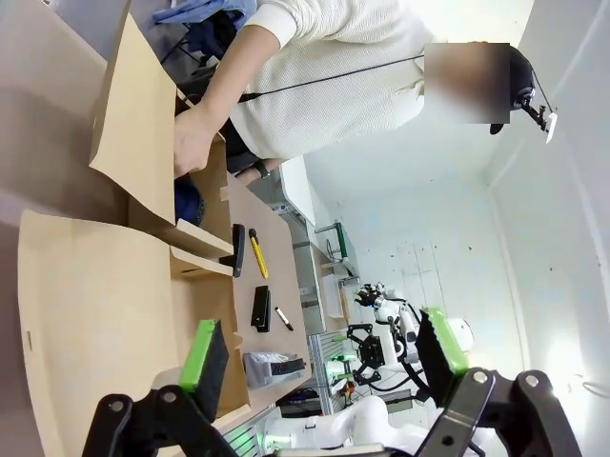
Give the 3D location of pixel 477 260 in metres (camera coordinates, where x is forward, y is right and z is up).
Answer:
(3.496, 1.914, -0.297)

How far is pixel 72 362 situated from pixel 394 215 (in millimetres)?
3871

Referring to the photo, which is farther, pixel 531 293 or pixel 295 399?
pixel 531 293

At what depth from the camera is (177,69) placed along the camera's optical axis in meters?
2.119

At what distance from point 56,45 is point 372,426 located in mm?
1105

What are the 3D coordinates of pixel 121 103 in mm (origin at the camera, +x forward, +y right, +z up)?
(308, -191, 136)

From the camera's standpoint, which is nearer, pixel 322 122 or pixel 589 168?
pixel 322 122

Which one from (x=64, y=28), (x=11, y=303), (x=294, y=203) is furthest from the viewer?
(x=294, y=203)

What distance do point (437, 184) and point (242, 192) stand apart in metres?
3.483

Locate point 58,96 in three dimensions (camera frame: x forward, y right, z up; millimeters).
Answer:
(338, -315, 175)

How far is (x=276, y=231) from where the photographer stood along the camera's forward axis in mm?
1185

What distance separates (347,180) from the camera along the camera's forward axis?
3.757 m

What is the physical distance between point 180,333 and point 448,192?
152.92 inches

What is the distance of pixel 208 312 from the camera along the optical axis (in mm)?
573

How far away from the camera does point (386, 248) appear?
12.402ft

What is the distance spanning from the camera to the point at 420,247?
3696 millimetres

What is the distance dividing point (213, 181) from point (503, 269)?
12.033ft

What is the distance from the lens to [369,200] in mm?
4017

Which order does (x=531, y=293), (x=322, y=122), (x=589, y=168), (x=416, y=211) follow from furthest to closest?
1. (x=416, y=211)
2. (x=531, y=293)
3. (x=589, y=168)
4. (x=322, y=122)

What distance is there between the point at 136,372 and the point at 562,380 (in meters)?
3.303

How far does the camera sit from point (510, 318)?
3.170 metres

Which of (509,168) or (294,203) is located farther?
(509,168)

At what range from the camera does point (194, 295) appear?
1.908 ft
